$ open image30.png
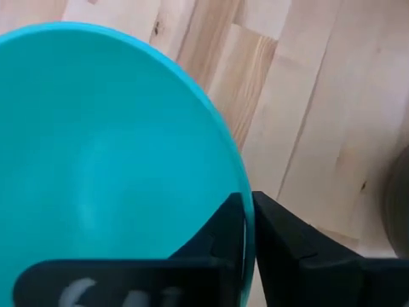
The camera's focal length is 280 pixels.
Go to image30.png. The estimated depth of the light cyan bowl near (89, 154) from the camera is 15.7 cm.
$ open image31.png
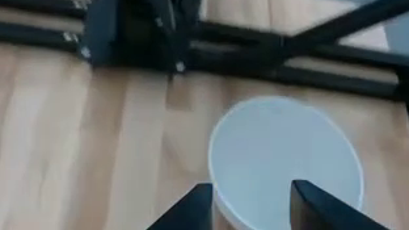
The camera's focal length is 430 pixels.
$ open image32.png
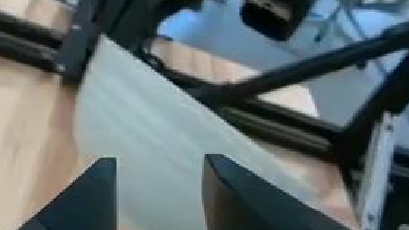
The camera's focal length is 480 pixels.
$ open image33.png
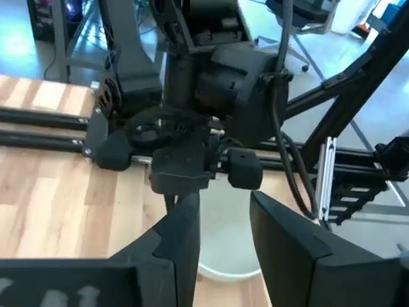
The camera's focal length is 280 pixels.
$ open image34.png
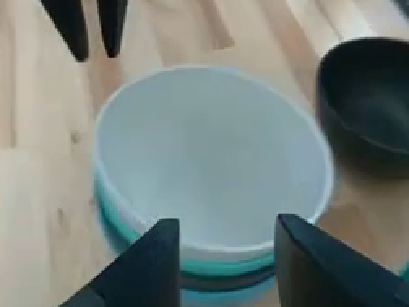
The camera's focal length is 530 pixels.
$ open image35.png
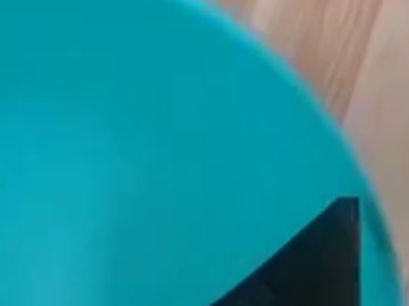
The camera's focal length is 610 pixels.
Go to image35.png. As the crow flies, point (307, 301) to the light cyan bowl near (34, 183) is 15.1 cm.
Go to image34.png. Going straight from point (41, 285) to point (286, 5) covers 45.8 cm.
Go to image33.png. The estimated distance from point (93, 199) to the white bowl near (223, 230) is 20.7 cm.
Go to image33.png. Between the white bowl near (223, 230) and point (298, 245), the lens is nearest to point (298, 245).
